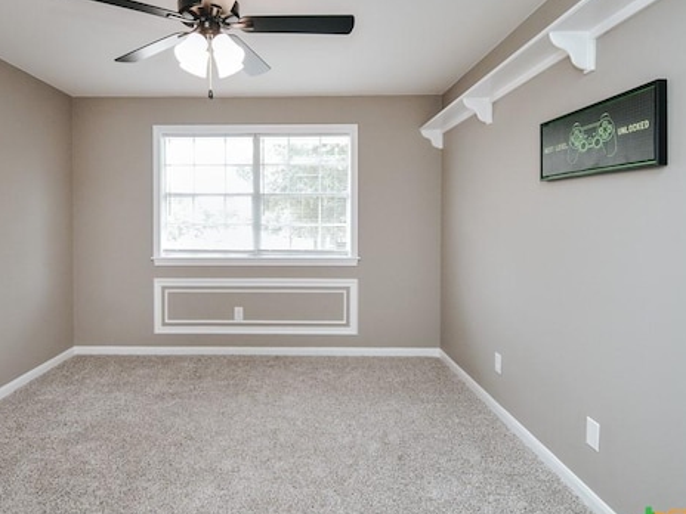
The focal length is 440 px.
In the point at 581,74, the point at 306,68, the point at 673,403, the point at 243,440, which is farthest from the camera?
the point at 306,68

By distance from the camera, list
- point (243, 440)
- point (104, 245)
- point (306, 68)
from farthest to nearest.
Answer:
point (104, 245) > point (306, 68) > point (243, 440)

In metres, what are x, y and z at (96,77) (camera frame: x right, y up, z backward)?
(-2.06, 1.50, -3.39)

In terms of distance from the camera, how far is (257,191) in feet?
13.9

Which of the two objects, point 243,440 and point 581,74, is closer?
point 581,74

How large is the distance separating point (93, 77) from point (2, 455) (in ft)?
9.29

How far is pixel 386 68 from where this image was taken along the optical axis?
3440 mm

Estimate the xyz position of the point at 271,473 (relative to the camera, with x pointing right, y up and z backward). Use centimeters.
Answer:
(-38, -112, -231)

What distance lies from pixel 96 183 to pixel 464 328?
11.9ft

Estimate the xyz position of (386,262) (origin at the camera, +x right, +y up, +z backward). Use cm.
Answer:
(40, -4, -433)

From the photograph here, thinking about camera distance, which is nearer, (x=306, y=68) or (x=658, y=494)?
(x=658, y=494)

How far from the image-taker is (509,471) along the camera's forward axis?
247cm

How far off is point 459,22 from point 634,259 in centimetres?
169

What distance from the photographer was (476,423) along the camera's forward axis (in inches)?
119

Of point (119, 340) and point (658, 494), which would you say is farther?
point (119, 340)

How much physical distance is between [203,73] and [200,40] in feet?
0.58

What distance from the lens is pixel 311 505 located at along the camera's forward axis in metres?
2.08

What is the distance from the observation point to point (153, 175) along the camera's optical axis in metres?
4.05

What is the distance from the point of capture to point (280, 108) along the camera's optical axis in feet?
13.5

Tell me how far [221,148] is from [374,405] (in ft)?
8.98

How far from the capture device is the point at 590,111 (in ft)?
6.83

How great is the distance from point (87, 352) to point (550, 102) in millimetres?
4322

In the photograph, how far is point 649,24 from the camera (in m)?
1.76
